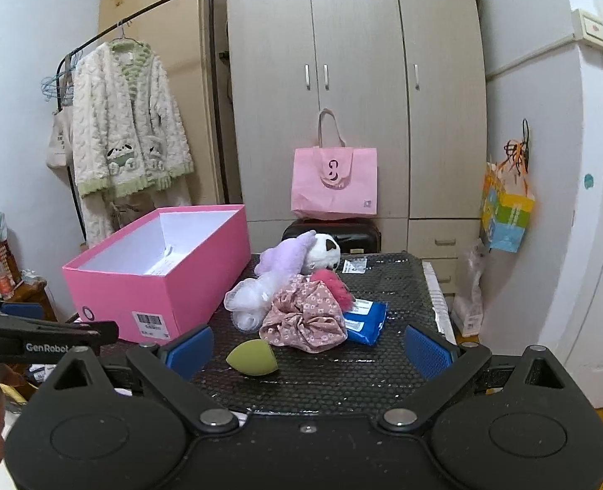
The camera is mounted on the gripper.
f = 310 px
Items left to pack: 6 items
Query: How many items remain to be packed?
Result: 6 items
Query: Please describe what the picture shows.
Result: A black gripper with blue pads faces a dark, covered surface holding a pink box, soft toys and assorted small items, with pale wardrobes and a hanging cardigan in the background.
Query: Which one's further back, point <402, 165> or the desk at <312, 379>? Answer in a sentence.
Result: Point <402, 165> is farther.
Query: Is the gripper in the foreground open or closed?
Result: It is open.
